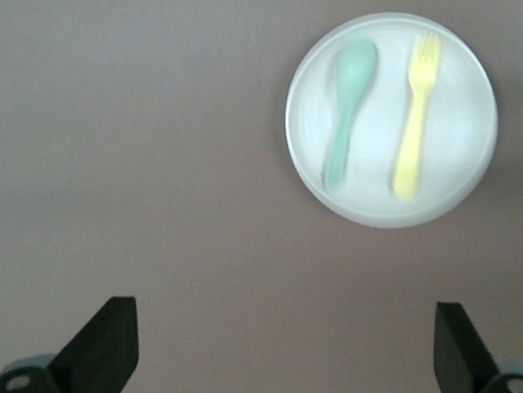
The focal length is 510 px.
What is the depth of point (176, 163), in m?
0.52
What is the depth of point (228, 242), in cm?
53.0
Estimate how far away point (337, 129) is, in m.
0.50
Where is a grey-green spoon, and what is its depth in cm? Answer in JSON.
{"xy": [359, 55], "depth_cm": 48.6}
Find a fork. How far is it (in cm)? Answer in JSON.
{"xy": [423, 71], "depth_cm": 48.7}
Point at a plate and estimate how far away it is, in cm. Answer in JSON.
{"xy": [461, 120], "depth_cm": 49.6}
